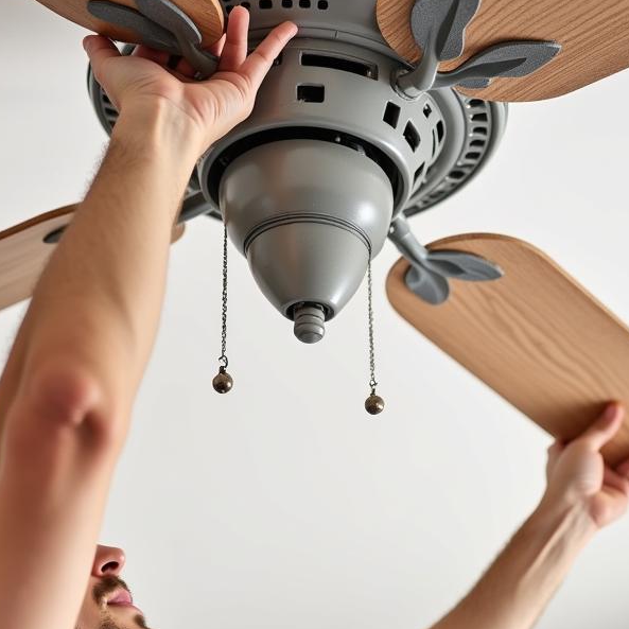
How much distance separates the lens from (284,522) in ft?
7.29

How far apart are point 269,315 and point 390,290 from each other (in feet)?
1.59

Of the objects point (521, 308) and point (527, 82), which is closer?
point (527, 82)

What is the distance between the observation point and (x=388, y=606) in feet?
8.20

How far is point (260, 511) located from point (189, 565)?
21cm

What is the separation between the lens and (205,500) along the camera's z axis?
2143 millimetres

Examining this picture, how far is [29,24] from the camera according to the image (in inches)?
53.5

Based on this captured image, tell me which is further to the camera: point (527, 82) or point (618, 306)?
point (618, 306)

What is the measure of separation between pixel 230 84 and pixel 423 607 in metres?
1.70

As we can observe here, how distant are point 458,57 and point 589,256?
2.52 ft

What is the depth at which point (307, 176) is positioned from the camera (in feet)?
3.53

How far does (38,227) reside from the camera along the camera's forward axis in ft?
3.91

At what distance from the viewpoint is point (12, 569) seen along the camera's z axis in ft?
2.47

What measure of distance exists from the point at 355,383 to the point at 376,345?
0.26ft

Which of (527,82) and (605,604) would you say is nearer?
(527,82)

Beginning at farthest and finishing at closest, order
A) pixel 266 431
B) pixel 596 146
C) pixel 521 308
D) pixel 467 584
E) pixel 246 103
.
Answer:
1. pixel 467 584
2. pixel 266 431
3. pixel 596 146
4. pixel 521 308
5. pixel 246 103

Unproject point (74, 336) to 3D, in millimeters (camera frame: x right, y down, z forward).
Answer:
(-137, 13, 774)

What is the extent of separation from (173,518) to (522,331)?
99cm

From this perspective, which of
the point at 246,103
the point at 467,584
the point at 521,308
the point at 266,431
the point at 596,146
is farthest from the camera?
the point at 467,584

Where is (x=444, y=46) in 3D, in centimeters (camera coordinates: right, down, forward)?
(10, -20, 101)

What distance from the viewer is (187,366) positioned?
6.14 ft

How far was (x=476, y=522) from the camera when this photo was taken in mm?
2274

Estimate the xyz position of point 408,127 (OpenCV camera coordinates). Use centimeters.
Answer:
(8, -15, 114)
